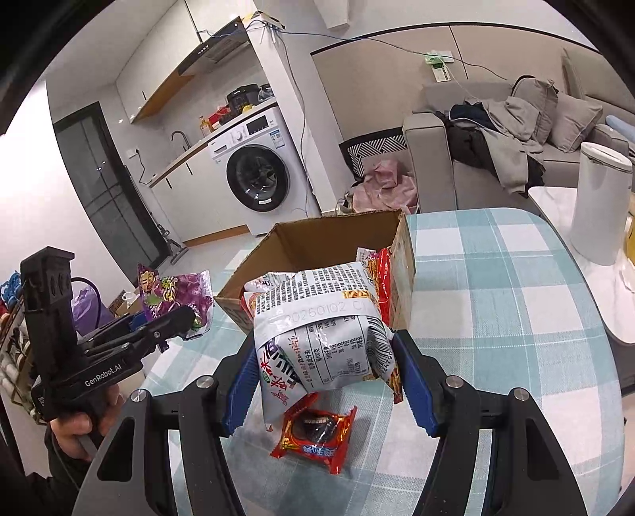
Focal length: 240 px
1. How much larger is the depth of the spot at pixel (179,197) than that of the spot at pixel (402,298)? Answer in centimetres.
184.8 cm
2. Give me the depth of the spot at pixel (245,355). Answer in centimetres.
9.3 cm
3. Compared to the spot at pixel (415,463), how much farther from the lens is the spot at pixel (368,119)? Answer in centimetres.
159.7 cm
